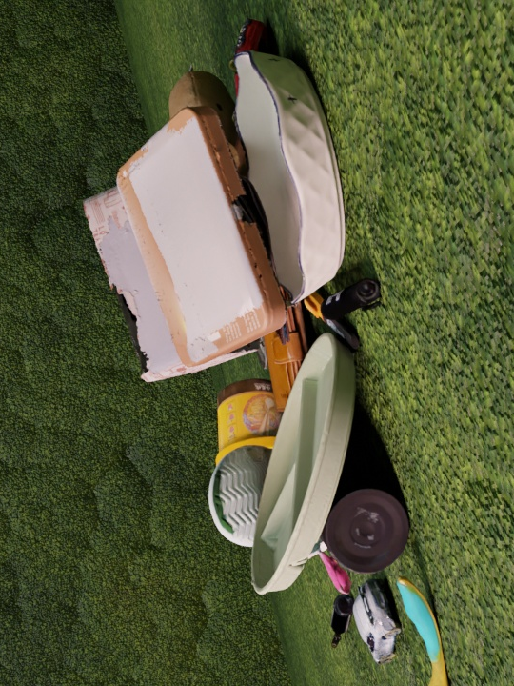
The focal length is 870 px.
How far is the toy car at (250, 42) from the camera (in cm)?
78.2
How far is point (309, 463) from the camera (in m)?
0.741
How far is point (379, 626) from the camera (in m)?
0.846
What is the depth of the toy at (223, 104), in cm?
89.1
